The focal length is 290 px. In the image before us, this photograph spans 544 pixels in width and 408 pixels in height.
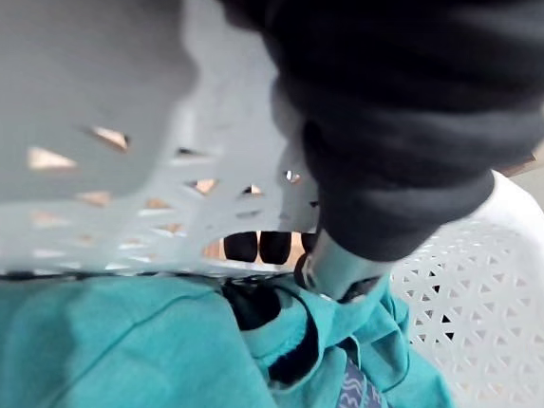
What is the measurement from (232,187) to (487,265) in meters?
0.171

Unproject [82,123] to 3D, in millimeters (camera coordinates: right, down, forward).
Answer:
(-37, -15, 56)

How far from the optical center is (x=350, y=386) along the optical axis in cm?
12.2

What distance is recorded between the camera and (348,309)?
0.126 m

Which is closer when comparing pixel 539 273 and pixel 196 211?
pixel 196 211

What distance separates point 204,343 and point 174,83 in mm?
89

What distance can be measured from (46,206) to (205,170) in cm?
4.1

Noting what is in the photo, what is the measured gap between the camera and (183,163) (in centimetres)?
6.9

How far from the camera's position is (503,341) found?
166 mm

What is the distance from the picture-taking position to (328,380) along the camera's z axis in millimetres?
120

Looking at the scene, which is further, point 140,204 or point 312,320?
point 312,320

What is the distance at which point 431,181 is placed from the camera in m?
0.058

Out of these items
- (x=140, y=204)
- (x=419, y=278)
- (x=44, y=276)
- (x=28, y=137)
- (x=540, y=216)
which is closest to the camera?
(x=28, y=137)

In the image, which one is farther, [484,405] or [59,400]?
[484,405]

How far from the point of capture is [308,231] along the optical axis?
10.2 centimetres

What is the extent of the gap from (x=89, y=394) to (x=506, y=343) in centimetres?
21.1

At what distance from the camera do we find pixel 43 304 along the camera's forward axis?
100 millimetres

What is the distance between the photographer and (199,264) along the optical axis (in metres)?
0.113

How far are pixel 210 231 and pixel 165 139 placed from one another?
0.040 meters

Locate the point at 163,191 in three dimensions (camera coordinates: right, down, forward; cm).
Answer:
(-2.8, -0.3, 7.5)

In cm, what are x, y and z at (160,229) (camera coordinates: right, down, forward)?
(-3.5, 0.8, 9.1)

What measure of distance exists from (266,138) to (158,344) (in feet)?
0.278

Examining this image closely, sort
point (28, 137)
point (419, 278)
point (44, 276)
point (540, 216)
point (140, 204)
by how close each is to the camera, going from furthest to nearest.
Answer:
point (419, 278) → point (540, 216) → point (44, 276) → point (140, 204) → point (28, 137)
